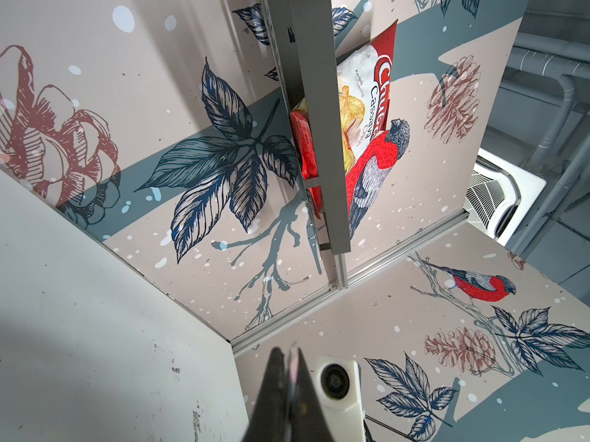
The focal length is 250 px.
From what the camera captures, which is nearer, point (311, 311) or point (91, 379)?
point (91, 379)

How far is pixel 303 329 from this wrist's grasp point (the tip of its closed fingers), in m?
0.802

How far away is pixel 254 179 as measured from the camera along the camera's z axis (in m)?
0.504

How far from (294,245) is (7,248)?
534 millimetres

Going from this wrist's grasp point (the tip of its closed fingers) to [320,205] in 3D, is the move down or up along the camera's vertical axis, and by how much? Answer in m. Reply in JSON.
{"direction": "up", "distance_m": 0.072}

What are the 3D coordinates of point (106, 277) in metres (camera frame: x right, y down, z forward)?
(-0.288, 0.080, 0.368)

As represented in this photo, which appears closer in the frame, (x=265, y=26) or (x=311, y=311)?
(x=265, y=26)

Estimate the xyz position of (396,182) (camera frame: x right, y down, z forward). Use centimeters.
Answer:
(28.2, -10.2, 70.9)

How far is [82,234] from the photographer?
1.157 ft

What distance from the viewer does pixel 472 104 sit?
25.52 inches

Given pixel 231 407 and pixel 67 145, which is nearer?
pixel 67 145

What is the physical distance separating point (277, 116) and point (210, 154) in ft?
0.444

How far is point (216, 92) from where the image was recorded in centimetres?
37.6

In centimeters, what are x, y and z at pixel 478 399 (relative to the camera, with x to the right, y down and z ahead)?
(45.1, 41.1, 64.5)

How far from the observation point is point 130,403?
0.312 m

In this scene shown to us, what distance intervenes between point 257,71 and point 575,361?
95.7cm

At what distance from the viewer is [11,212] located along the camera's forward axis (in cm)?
26.2

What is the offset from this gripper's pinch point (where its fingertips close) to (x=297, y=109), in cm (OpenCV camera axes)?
(0.7, -17.0, 19.2)

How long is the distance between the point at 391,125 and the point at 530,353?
0.657 m

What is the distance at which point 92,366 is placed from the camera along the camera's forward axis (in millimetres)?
282

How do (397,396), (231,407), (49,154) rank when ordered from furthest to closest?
(397,396), (231,407), (49,154)

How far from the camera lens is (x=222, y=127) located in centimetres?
41.3

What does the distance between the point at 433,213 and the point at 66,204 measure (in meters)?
0.990

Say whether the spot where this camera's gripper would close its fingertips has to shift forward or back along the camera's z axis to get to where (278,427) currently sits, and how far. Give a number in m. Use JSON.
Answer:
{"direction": "back", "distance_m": 0.033}

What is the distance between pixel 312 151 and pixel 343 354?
2.166 feet

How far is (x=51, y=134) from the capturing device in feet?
1.013

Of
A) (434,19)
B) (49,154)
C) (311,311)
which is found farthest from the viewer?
(311,311)
